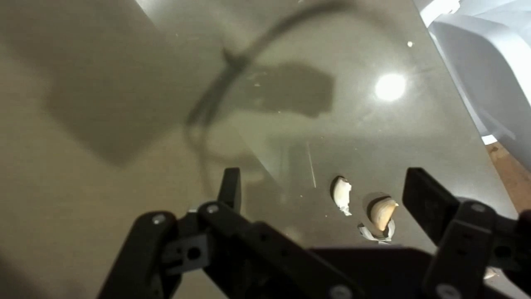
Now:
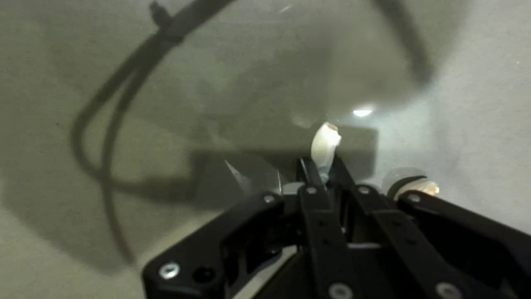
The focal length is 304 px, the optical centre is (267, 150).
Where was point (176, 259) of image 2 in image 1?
on the gripper
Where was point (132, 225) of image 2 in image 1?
hidden
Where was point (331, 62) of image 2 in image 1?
[321, 143]
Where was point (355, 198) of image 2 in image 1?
on the gripper
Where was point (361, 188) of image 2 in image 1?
on the gripper
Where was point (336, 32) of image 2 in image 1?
[322, 127]
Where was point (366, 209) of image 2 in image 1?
on the gripper
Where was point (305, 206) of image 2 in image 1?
on the gripper
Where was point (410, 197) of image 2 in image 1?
on the gripper
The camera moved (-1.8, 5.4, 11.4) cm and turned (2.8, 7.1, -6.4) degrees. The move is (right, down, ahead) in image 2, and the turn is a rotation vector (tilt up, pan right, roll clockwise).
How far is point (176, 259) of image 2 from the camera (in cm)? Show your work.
Match in image 1: it moves with the camera, so can't triangulate
Depth by eye ≈ 8.9 cm
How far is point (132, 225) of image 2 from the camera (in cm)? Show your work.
Match in image 1: hidden, so can't triangulate
Depth by eye ≈ 17.8 cm
